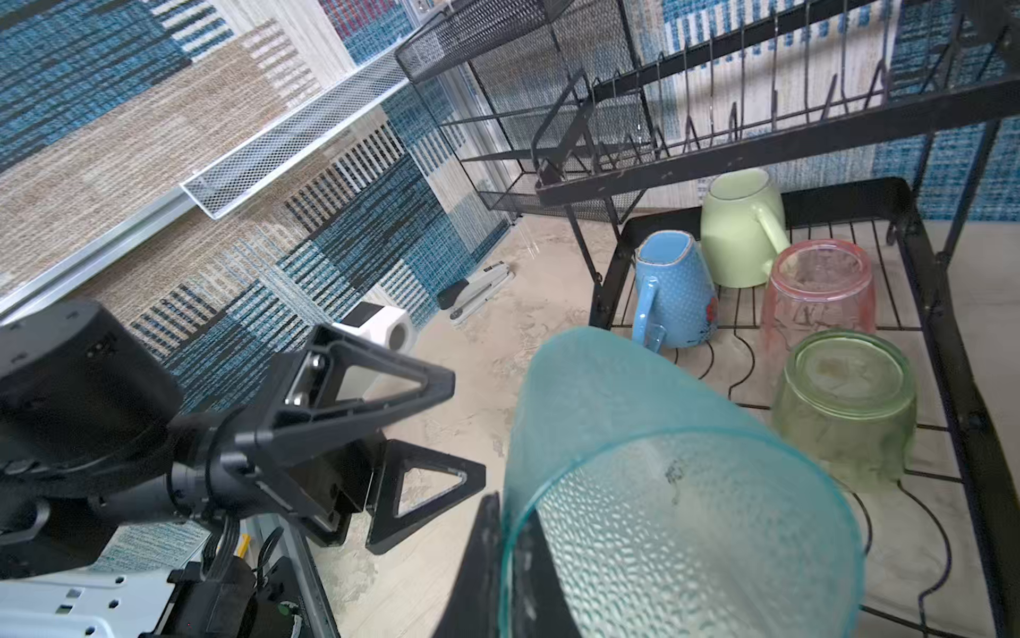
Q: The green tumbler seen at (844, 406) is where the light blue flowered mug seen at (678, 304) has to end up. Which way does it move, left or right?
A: right
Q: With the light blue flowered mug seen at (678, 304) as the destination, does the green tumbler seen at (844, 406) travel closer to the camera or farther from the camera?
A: farther
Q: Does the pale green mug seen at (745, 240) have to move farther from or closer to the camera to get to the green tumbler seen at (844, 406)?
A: closer
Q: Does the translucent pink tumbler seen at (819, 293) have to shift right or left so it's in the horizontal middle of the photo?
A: left
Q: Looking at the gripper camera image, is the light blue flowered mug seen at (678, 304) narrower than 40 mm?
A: no
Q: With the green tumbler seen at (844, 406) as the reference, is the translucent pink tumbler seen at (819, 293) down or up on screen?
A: up
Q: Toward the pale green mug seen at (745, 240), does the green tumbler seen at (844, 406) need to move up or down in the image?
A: up
